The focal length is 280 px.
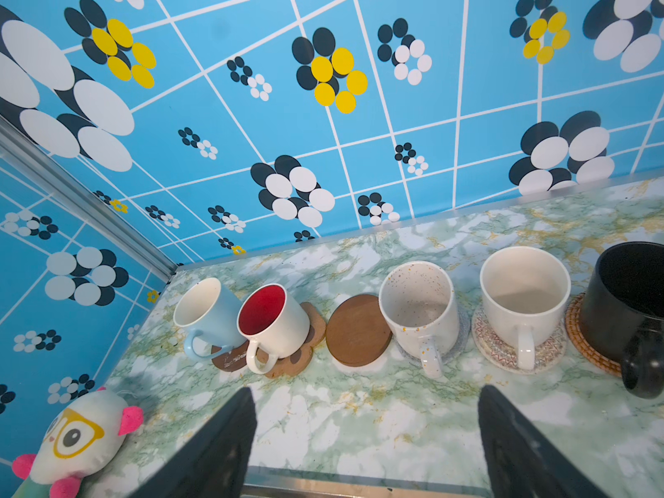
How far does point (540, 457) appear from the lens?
60 mm

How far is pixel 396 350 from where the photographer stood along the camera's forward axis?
15.74 inches

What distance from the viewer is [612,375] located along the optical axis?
27.7cm

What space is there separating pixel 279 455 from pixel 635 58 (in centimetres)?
69.6

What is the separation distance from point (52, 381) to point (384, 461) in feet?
2.21

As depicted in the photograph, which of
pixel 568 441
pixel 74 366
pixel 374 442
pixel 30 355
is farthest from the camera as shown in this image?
pixel 74 366

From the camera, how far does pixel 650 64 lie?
1.107 feet

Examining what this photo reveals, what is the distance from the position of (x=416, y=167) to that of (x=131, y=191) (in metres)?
0.64

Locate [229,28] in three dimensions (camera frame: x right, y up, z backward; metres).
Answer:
(-0.146, 0.298, -0.411)

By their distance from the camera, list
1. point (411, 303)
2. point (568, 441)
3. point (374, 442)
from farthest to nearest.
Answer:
point (411, 303), point (374, 442), point (568, 441)

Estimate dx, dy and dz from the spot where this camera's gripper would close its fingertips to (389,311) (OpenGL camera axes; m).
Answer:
(0.069, -0.027, -0.269)

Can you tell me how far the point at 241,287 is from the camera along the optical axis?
64.7cm

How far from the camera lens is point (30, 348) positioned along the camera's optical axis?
0.59m

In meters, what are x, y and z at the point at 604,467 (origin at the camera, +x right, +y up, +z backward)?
(0.256, -0.192, -0.241)

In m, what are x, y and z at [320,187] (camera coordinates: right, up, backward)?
(-0.019, 0.120, -0.582)

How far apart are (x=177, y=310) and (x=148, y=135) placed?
0.32 metres

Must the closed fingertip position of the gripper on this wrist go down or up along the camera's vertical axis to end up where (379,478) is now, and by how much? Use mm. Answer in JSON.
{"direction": "down", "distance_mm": 192}

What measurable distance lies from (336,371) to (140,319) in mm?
614

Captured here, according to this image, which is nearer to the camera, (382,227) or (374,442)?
(374,442)

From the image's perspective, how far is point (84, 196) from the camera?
692 mm

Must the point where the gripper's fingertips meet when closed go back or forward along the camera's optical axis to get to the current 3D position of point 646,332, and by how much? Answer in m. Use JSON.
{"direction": "forward", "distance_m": 0.125}

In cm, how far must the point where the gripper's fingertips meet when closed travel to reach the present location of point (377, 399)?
31.0

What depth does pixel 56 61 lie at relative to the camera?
49.3cm

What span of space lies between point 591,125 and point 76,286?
3.402 feet

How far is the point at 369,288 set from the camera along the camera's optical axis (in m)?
0.49

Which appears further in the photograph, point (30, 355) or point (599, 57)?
point (30, 355)

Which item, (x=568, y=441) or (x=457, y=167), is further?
(x=457, y=167)
